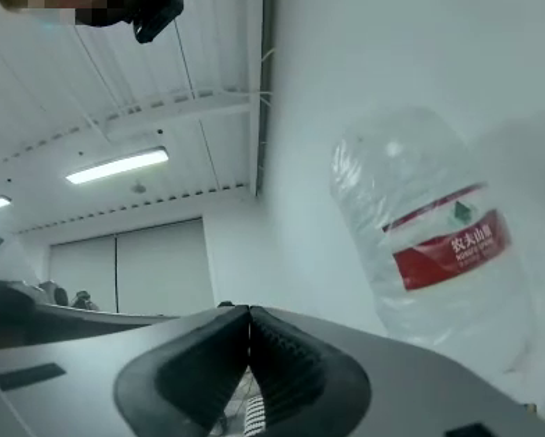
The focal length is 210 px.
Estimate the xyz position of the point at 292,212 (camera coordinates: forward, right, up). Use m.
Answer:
(1.862, 0.179, 0.054)

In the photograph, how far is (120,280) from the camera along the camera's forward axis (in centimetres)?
295.0

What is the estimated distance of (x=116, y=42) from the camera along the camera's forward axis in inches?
38.25

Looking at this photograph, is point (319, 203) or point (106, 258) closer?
point (319, 203)

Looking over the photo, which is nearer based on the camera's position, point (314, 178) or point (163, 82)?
point (314, 178)

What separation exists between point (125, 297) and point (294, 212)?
306.5 centimetres

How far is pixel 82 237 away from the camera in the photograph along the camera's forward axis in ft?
9.865

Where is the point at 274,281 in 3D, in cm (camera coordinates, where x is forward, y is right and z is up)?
(286.7, 3.4, -87.5)

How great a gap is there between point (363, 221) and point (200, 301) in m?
3.133

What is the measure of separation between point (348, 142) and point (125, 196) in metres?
3.453

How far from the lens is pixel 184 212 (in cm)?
324.5

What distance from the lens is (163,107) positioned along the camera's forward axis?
1639 mm

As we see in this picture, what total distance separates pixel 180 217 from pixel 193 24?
2757mm

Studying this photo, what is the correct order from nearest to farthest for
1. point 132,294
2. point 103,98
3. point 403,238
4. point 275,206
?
1. point 403,238
2. point 103,98
3. point 275,206
4. point 132,294

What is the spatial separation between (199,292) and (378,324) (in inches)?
107.58

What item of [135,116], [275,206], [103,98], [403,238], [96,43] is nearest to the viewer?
[403,238]

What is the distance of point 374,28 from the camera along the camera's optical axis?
1.527ft

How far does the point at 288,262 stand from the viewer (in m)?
2.387

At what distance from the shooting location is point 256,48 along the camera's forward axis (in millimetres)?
1229

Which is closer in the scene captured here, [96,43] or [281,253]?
[96,43]

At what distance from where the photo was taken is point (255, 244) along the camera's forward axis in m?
3.072

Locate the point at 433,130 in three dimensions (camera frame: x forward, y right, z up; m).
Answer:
(0.271, 0.253, 0.132)

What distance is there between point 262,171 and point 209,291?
193.0 centimetres
